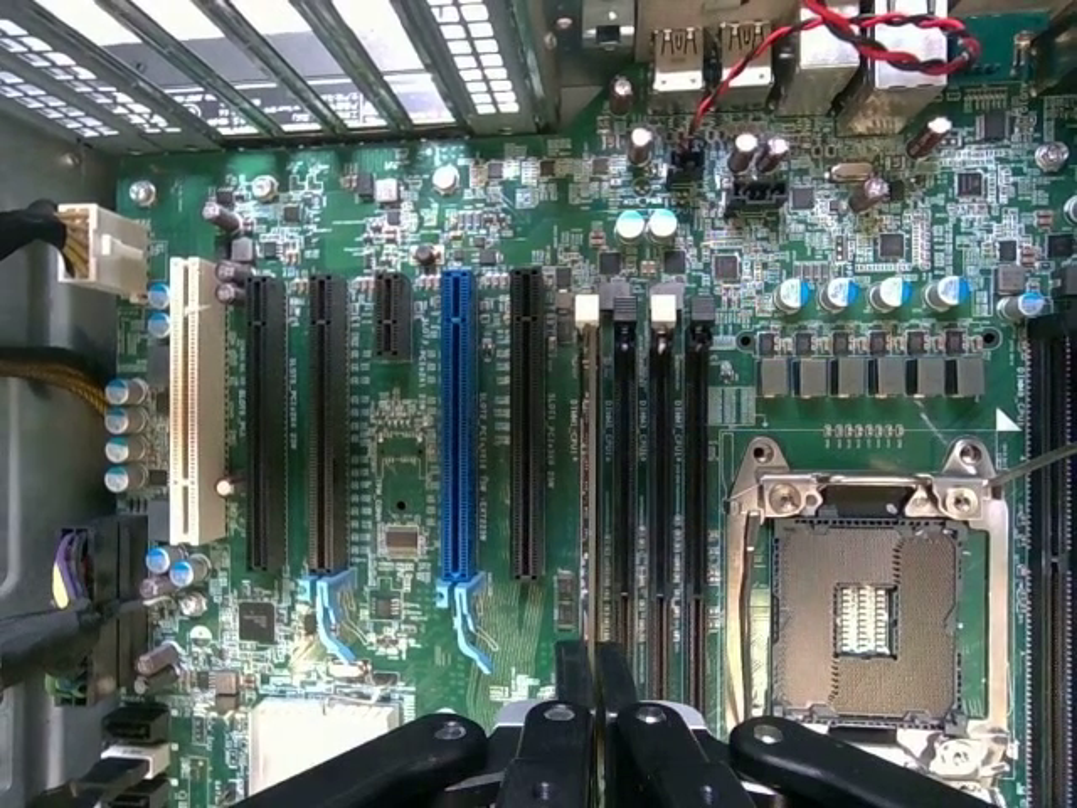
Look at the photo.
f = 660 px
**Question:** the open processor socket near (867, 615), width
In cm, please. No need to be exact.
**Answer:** 5

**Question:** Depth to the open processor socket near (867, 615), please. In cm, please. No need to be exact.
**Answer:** 19

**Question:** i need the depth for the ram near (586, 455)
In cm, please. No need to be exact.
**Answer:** 20

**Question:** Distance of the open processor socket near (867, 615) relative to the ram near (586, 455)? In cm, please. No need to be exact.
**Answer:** 9

